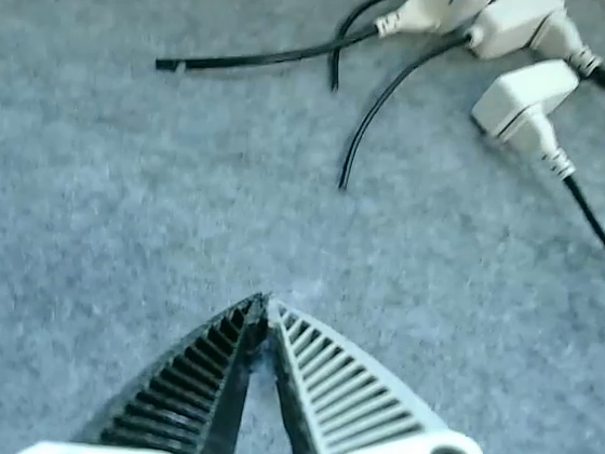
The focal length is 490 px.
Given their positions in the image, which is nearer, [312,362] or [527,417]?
[312,362]

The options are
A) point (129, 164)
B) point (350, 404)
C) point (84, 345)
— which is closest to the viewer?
point (350, 404)

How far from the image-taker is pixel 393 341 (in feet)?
0.65

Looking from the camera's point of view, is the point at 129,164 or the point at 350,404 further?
the point at 129,164

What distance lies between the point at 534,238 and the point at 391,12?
0.15 metres

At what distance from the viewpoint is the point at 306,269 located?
206 mm

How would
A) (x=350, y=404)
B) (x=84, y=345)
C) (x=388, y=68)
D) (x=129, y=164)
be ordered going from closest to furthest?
(x=350, y=404), (x=84, y=345), (x=129, y=164), (x=388, y=68)

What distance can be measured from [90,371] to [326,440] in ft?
0.42

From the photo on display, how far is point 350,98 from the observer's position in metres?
0.25

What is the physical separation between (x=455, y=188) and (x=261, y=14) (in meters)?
0.14

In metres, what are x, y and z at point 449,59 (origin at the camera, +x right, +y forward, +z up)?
(0.080, 0.272, 0.091)

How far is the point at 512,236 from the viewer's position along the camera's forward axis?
0.746 ft

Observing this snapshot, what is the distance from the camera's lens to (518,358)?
0.662ft

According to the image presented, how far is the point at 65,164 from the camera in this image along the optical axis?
0.696 ft

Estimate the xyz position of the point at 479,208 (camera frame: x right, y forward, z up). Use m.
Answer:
(0.083, 0.231, 0.009)

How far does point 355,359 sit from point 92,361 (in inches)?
4.70

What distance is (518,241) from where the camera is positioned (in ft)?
0.74

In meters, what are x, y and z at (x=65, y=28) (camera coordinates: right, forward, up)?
(-0.118, 0.245, 0.099)

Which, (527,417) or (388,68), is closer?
(527,417)

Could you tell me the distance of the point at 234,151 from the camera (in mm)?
227

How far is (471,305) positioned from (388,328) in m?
0.04

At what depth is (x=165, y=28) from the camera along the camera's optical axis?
0.831ft
